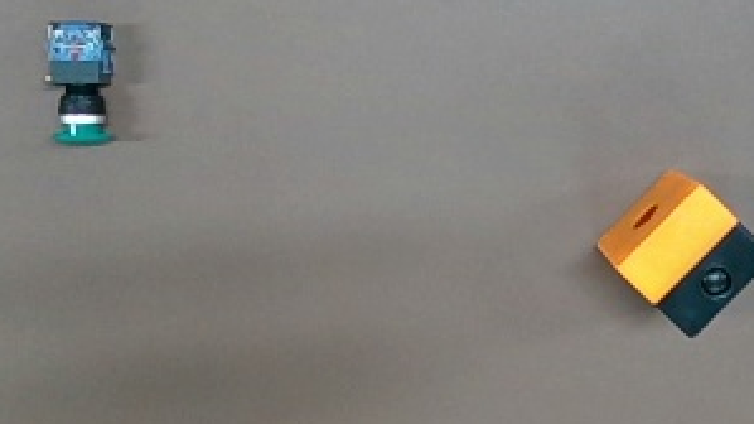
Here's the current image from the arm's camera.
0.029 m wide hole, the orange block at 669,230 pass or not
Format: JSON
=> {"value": false}
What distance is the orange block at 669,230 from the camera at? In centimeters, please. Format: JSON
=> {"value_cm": 58.5}
